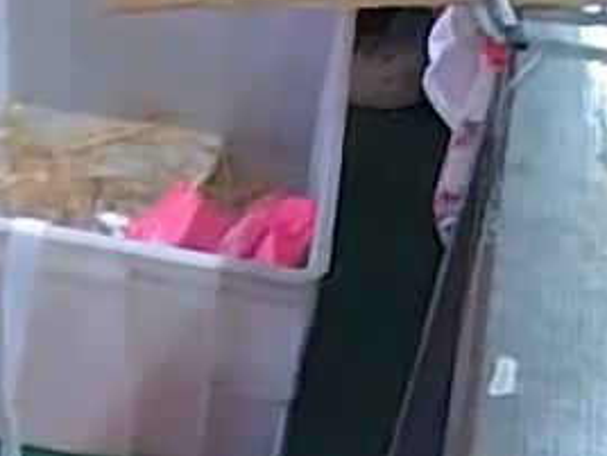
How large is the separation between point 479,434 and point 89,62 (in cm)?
110.5

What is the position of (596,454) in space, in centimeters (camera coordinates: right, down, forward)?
(8.3, 6.4, 37.2)

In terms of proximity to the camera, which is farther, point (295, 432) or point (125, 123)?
point (125, 123)

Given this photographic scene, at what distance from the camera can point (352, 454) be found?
1.153 m

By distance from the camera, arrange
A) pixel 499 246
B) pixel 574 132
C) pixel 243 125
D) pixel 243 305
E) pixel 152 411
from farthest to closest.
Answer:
pixel 243 125 → pixel 152 411 → pixel 243 305 → pixel 574 132 → pixel 499 246

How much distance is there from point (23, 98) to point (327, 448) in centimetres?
61.8

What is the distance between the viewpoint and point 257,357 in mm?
1053

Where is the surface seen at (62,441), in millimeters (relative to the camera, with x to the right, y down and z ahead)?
(-214, 189, 1162)

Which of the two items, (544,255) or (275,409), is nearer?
(544,255)

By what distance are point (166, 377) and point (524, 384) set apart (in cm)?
72.7

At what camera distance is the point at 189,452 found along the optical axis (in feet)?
3.765

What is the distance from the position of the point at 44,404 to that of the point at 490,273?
77.7cm

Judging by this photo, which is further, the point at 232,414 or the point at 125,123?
the point at 125,123

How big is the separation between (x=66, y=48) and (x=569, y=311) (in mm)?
1085

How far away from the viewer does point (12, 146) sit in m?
1.441

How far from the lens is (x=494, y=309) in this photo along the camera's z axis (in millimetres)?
411

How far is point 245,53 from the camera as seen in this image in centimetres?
126.3

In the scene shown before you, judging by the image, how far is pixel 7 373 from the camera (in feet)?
3.616

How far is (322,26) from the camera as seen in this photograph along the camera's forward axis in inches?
45.62

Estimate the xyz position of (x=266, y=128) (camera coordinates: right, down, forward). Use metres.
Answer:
(-0.040, -0.105, 1.371)

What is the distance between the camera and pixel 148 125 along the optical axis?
145.9 cm

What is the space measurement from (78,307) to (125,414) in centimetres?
13.5

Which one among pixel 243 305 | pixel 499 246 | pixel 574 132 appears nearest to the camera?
pixel 499 246
